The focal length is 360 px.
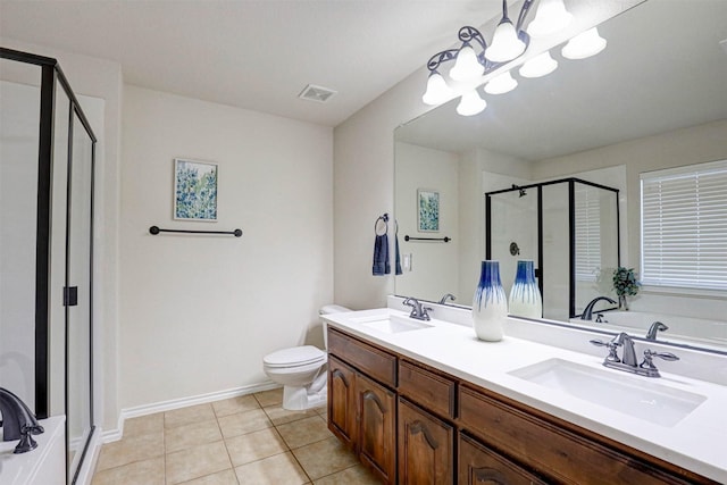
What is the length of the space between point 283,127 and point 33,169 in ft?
5.89

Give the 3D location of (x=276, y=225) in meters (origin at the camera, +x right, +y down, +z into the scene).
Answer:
(-0.75, -0.15, 3.07)

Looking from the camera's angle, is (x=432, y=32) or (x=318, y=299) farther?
(x=318, y=299)

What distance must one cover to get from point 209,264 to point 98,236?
2.50 ft

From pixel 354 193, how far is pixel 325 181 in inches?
18.2

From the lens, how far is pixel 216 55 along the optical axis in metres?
2.16

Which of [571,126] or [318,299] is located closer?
[571,126]

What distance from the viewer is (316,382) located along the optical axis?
277cm

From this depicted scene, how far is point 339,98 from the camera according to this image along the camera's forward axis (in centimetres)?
273

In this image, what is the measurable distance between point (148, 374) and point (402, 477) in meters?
2.03

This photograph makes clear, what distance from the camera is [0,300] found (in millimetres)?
1746

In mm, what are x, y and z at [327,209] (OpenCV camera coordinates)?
(-334, -308, 3332)

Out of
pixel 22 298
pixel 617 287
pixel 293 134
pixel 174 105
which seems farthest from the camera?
pixel 293 134

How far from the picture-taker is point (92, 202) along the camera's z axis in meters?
2.20

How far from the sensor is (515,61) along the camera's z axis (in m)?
1.70

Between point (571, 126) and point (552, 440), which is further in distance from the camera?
point (571, 126)

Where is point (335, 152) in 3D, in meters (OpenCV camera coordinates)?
(-0.26, -0.84, 3.34)

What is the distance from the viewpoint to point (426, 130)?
2232 mm

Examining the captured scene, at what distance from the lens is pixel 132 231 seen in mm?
2529

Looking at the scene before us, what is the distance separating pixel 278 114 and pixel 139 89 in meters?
1.01

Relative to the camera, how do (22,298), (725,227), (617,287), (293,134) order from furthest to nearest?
(293,134) → (22,298) → (617,287) → (725,227)

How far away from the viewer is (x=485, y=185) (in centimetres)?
187

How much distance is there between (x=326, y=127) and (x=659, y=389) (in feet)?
9.86
